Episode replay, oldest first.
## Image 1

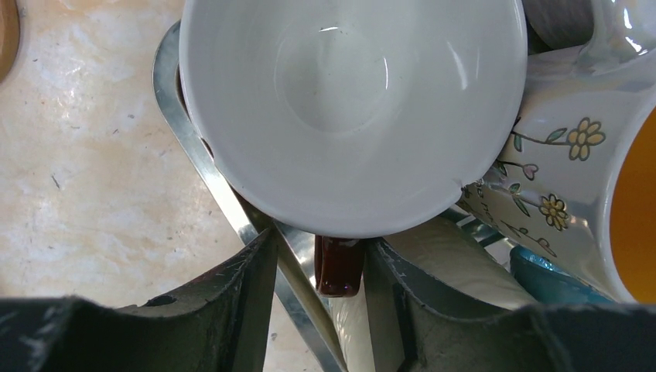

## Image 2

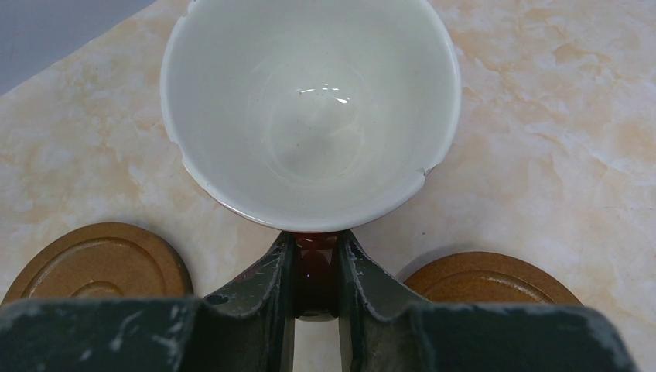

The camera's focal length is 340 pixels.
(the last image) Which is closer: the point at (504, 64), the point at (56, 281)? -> point at (56, 281)
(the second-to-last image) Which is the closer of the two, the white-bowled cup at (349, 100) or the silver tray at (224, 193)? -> white-bowled cup
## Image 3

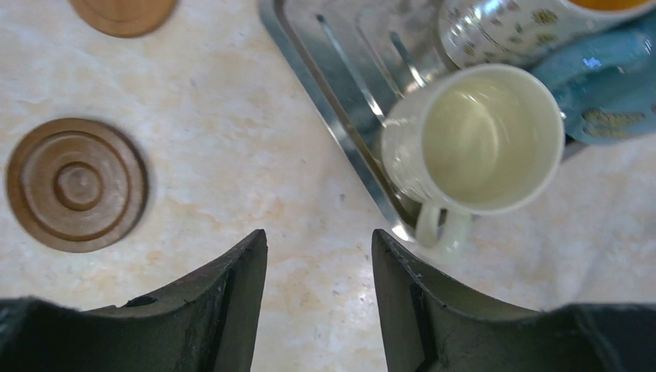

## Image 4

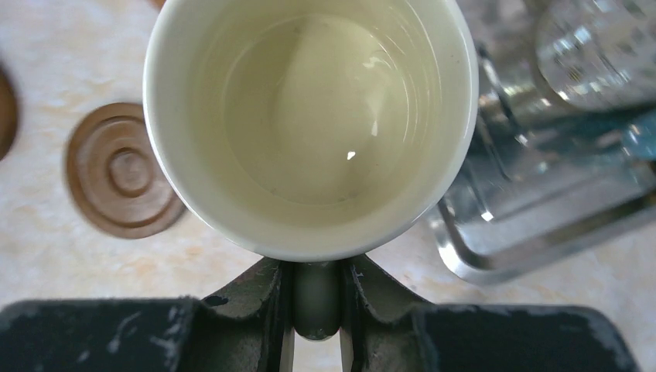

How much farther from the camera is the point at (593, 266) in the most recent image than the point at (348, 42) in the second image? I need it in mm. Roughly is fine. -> 90
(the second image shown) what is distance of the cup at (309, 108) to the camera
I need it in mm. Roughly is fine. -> 190
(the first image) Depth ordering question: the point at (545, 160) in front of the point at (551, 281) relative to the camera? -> yes
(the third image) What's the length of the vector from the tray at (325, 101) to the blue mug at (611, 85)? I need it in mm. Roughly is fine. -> 191
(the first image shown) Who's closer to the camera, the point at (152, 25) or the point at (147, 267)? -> point at (152, 25)
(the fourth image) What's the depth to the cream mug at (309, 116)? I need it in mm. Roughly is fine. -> 122
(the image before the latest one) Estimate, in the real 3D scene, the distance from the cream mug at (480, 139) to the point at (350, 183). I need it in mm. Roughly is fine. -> 114
